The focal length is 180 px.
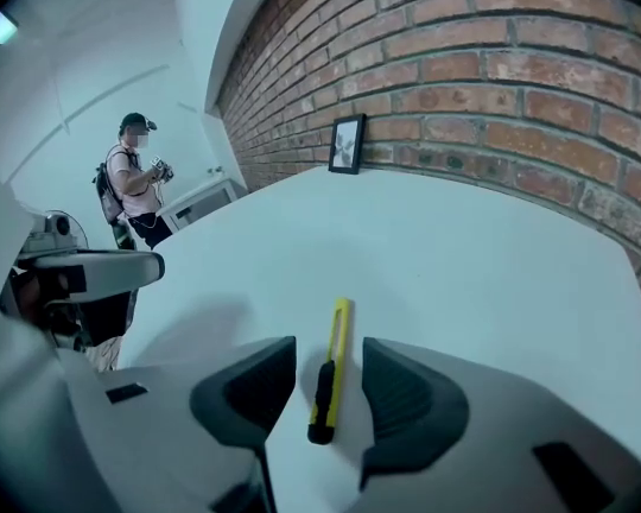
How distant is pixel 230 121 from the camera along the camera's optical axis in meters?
1.23

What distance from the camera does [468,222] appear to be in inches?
7.43

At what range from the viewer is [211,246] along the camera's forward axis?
0.31 meters

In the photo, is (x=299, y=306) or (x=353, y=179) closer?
(x=299, y=306)

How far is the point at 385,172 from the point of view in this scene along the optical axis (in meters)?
0.39

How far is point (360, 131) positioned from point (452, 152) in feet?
0.72

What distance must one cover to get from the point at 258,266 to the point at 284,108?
71.5 centimetres

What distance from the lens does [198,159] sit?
1.55 metres

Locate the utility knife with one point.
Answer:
(331, 363)

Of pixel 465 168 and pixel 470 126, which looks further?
pixel 465 168

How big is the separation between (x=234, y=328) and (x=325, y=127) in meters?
0.58

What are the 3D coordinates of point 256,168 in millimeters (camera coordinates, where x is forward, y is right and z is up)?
(1245, -488, 667)

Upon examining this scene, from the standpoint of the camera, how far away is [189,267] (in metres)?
0.27

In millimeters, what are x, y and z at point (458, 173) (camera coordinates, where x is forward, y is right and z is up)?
(268, 263, 159)

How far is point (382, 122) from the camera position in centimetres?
33.8

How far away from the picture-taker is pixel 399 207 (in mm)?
256

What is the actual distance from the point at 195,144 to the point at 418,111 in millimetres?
2104

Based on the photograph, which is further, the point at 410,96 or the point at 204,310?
the point at 410,96
